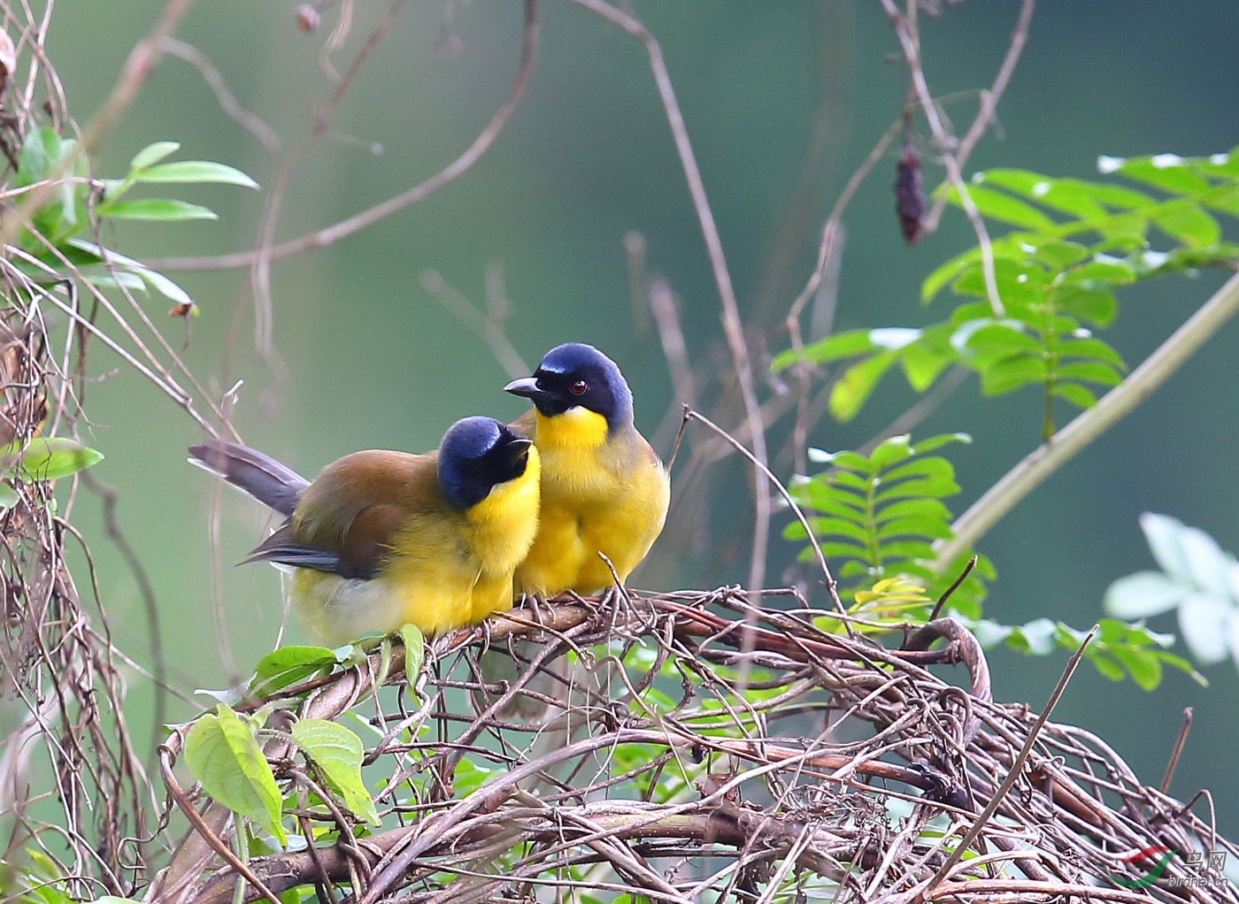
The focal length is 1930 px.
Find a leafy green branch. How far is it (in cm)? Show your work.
Position in the image: (108, 202)
Endpoints: (21, 229), (257, 185)
Size in pixels = sqrt((257 - 21)**2 + (229 - 185)**2) = 240 px
Actual size ~ 10.8 cm
Depth = focal length * actual size / size in pixels = 1930 * 10.8 / 240 = 86.8 cm
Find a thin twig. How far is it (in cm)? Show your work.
Position in the image: (1010, 774)
Endpoints: (919, 903), (1099, 625)
Size in pixels = sqrt((1099 - 919)**2 + (903 - 625)**2) = 331 px
Actual size ~ 12.0 cm
Depth = focal length * actual size / size in pixels = 1930 * 12.0 / 331 = 70.0 cm
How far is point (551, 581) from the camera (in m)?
0.99
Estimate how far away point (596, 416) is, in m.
1.06
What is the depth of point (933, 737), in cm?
78.2
